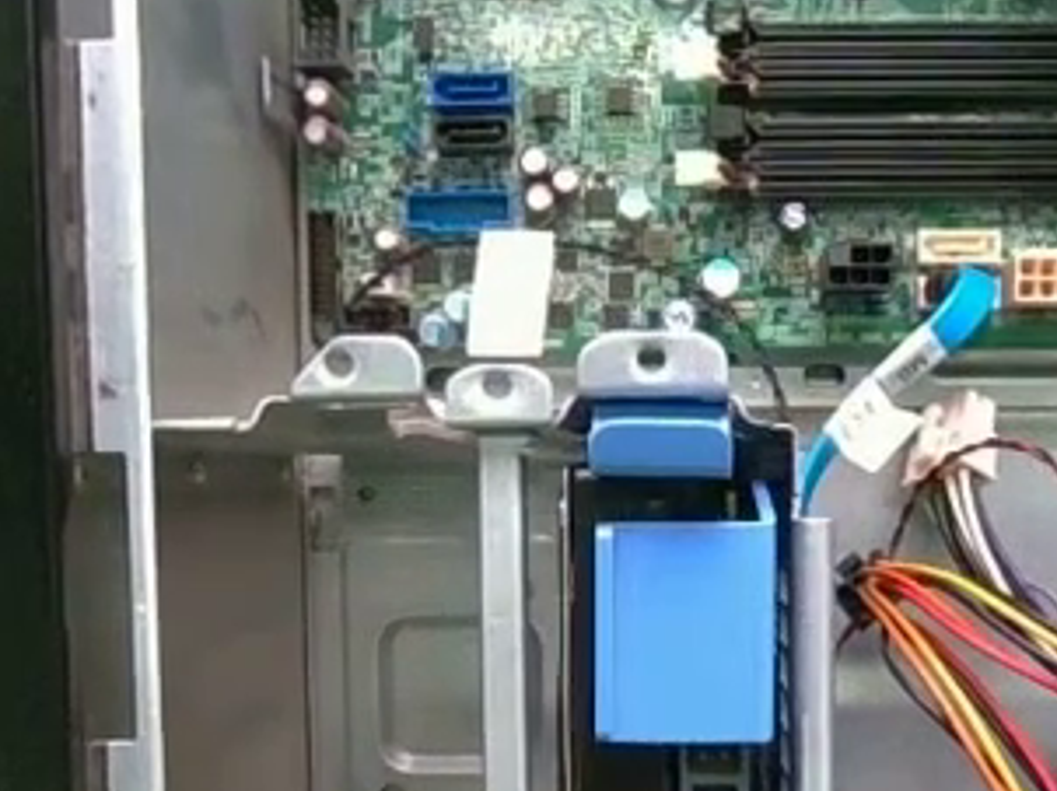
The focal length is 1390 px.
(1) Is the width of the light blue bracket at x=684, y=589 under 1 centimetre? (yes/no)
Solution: no
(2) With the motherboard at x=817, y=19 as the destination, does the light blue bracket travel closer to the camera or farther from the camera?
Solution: farther
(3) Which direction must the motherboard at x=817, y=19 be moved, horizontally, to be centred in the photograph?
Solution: left
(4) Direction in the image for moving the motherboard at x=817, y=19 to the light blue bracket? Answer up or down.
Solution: down
